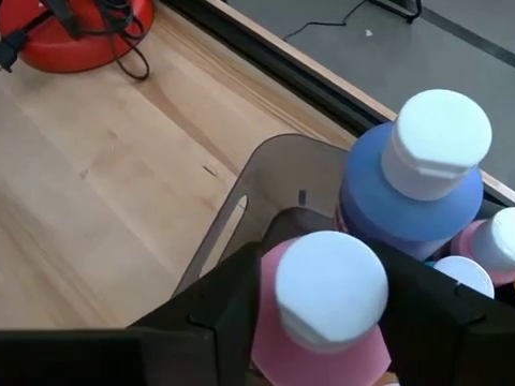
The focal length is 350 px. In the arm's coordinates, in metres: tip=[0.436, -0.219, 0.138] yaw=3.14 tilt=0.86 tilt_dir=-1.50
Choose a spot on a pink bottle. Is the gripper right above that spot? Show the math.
Pink bottle: pixel (324, 300)
Where the gripper would land: (320, 252)
Offset right in the image ~ 0.001 m
Offset up in the image ~ -0.019 m
Image right, in the arm's axes = (cos(yaw), sin(yaw)) = (cos(3.14), sin(3.14)) = (-1.000, 0.002)
Image up, in the arm's axes = (-sin(yaw), cos(yaw)) = (-0.002, -1.000)
Move = offset right * image right + offset up * image up = 0.001 * (-1.000, 0.002) + (-0.019) * (-0.002, -1.000) = (-0.001, 0.019) m
Target = tip + move = (0.436, -0.219) + (-0.001, 0.019) = (0.435, -0.200) m
Distance to move = sqrt((-0.001)**2 + 0.019**2) = 0.019 m
Lined up (within 0.02 m)? 0.019 < 0.02, so yes
